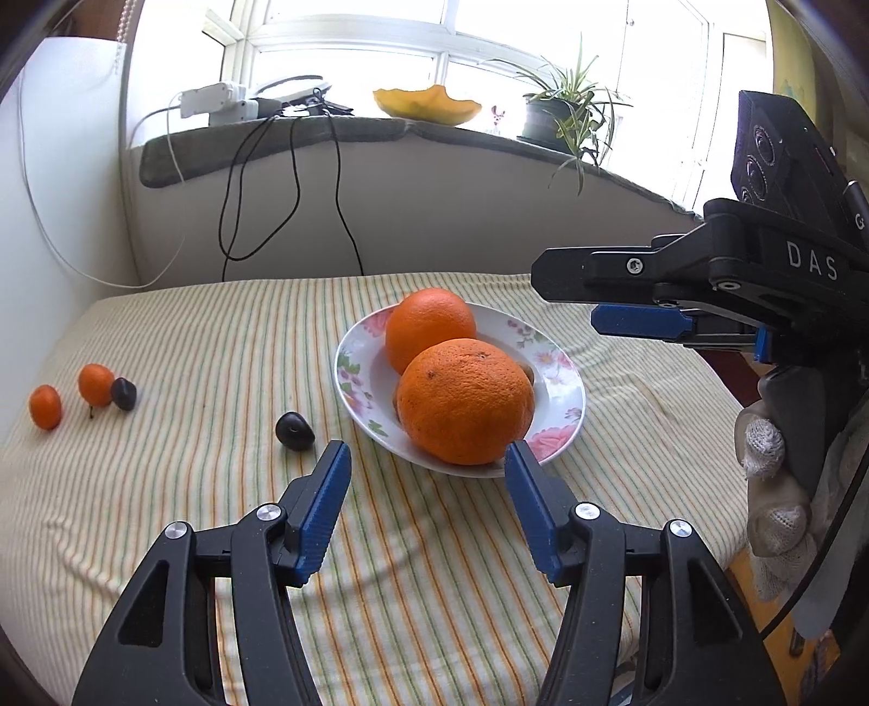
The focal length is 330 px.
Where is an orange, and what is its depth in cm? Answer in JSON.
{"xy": [463, 398], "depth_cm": 14.8}
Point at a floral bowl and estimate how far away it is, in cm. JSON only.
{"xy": [366, 380], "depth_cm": 22.1}
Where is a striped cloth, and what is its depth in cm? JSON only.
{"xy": [427, 602], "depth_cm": 13.1}
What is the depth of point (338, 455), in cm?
10.5
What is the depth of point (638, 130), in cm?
112.3
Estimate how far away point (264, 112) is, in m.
0.369
